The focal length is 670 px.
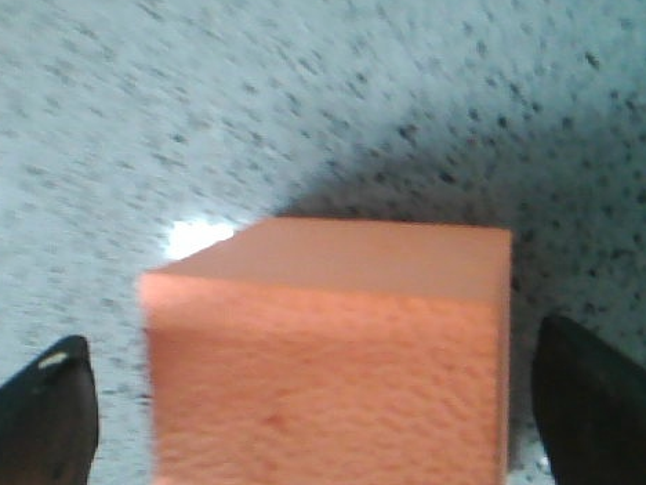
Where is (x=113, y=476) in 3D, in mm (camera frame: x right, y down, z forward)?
(-59, 66, 198)

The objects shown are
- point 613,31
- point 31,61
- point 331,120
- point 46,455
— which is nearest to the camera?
point 46,455

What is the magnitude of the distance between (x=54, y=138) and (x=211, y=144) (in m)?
0.047

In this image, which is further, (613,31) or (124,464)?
(124,464)

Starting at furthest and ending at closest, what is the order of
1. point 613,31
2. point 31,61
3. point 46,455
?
point 31,61
point 613,31
point 46,455

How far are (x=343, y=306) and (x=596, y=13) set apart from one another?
0.088 meters

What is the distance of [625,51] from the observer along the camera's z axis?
13.8cm

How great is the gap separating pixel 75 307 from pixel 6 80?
0.065 m

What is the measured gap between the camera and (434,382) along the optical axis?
0.097m

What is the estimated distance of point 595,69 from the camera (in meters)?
0.141

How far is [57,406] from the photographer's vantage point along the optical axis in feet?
0.330

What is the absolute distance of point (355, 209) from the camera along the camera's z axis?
0.162m

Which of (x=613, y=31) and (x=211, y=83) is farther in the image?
(x=211, y=83)

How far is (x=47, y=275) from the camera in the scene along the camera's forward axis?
0.191m

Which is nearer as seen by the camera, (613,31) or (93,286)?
(613,31)

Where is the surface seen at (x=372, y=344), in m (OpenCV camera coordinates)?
(0.007, 0.015, 0.099)

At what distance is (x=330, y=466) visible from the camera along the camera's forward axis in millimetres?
106

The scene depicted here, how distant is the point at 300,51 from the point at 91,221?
0.244ft

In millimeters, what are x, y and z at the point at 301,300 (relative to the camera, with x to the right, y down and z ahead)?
(-3, 9, 100)

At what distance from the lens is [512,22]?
0.143 m

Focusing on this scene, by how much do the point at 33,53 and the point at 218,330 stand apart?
115 millimetres

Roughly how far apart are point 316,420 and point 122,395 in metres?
0.104

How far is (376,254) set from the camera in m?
0.123
